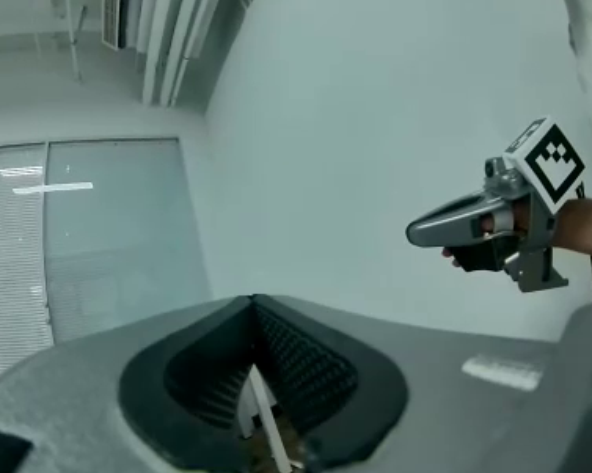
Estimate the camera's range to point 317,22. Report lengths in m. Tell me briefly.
0.88 m or so.

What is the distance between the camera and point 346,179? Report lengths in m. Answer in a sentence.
The depth is 1.01 m.

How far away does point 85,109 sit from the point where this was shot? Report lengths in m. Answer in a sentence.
Its depth is about 1.39 m.

